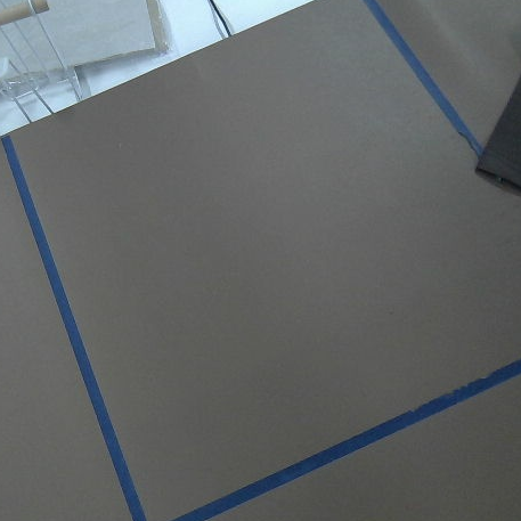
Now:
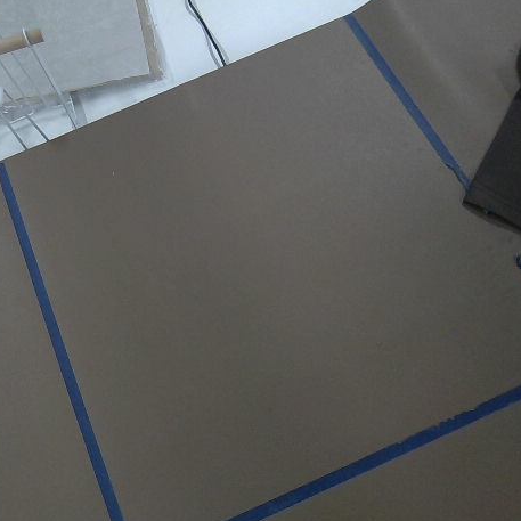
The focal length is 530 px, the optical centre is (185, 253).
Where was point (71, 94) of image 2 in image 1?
[76, 68]
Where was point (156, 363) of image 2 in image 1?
[166, 333]
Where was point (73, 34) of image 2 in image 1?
[77, 8]
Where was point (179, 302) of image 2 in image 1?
[189, 273]
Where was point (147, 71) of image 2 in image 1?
[152, 45]
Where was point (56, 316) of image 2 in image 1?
[64, 288]
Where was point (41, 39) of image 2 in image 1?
[46, 7]
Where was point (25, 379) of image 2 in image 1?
[34, 350]
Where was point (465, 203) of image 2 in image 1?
[478, 170]
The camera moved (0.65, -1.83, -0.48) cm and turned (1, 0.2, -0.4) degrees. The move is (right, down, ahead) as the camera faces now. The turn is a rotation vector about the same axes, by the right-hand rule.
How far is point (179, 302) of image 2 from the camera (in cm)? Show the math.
Same point in image 1: (189, 273)
Lens distortion: small
Corrected for the turn = (189, 273) rotated by (-1, -0.2, 0.4) degrees = (187, 282)
Shift in y = 282 - 302 = -20 px
Pixels from centre = 282 - 253 = 29 px
Depth = (focal length * move down - pixels from centre * move ahead) / shift = (530 * (-1.83) - 29 * (-0.48)) / (-20) = (-969.9 - (-13.92)) / (-20) = -955.98 / (-20) = 47.8 cm
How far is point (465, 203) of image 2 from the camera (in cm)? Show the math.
Same point in image 1: (478, 170)
Lens distortion: small
Corrected for the turn = (478, 170) rotated by (-1, -0.2, 0.4) degrees = (475, 182)
Shift in y = 182 - 203 = -21 px
Pixels from centre = 182 - 253 = -71 px
Depth = (focal length * move down - pixels from centre * move ahead) / shift = (530 * (-1.83) - (-71) * (-0.48)) / (-21) = (-969.9 - 34.08) / (-21) = -1003.98 / (-21) = 47.8 cm
